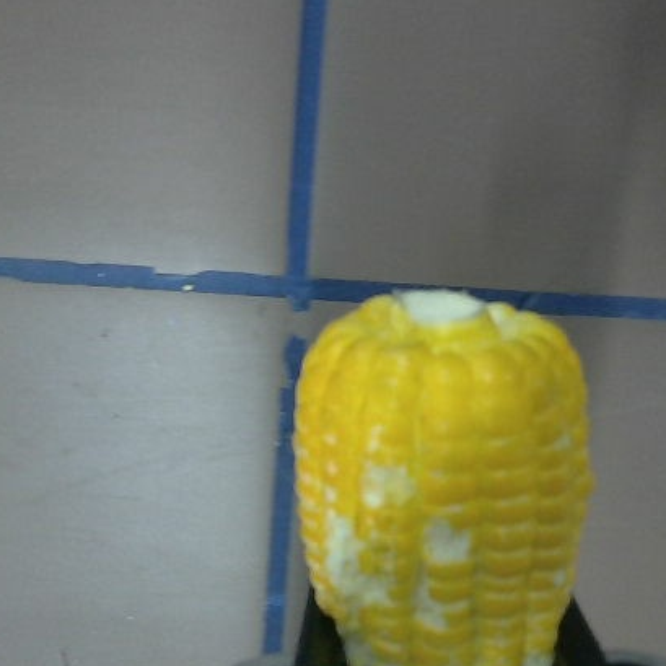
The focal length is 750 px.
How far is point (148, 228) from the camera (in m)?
0.326
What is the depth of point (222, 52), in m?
0.310
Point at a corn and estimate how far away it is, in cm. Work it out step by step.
Location: (445, 481)
Edge pixels: (300, 513), (583, 513)
Apparent size = 583 − 300 = 283 px
True size ≈ 4.6 cm
Distance = focal length × true size ÷ apparent size = 750 × 4.6 ÷ 283 = 12.2 cm
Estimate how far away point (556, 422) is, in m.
0.117
